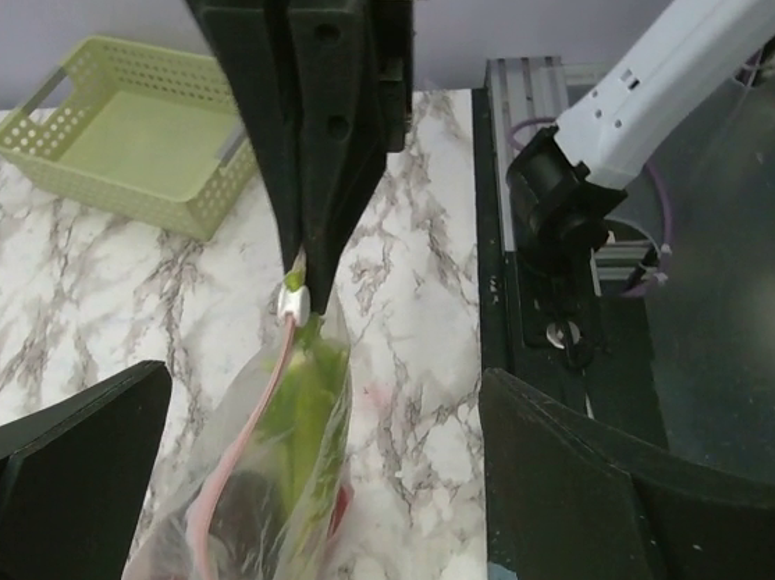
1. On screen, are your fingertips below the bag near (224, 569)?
No.
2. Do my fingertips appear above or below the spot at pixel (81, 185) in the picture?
The fingertips appear below the spot at pixel (81, 185) in the picture.
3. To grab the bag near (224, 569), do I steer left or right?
Left, no doubt.
